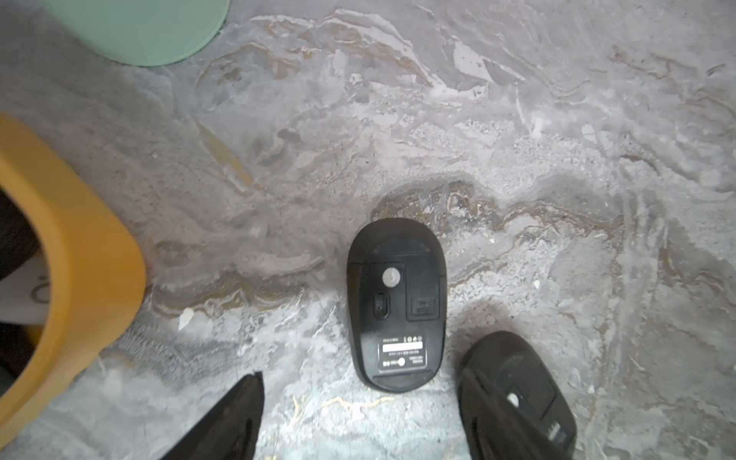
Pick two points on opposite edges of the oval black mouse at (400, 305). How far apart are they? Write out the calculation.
True size ~ 5.5 cm
Edge pixels: (348, 305), (446, 305)
Size in the image = 446 - 348 = 98 px
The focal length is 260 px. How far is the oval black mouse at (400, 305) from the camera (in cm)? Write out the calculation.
Distance = focal length * true size / size in the image = 260 * 5.5 / 98 = 14.6 cm
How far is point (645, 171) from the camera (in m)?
0.207
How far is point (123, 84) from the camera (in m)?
0.152
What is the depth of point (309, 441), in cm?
16.0
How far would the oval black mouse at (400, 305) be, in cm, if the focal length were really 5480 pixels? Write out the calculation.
Distance = focal length * true size / size in the image = 5480 * 5.5 / 98 = 307.6 cm
